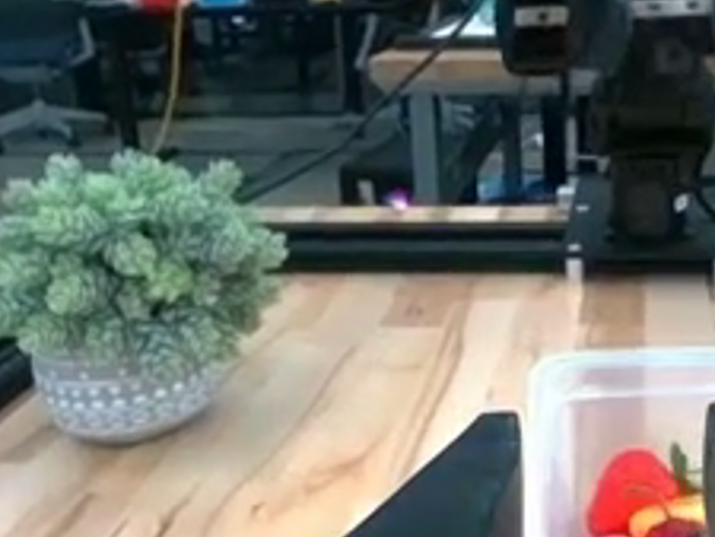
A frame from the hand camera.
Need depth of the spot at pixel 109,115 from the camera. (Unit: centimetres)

474 cm

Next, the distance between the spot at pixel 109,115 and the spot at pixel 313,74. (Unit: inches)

38 in

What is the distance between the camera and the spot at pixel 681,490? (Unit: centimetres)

39 cm

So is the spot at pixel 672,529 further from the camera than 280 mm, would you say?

yes

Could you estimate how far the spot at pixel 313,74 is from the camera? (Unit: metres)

4.39 m

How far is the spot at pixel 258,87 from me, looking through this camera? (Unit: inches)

176 in

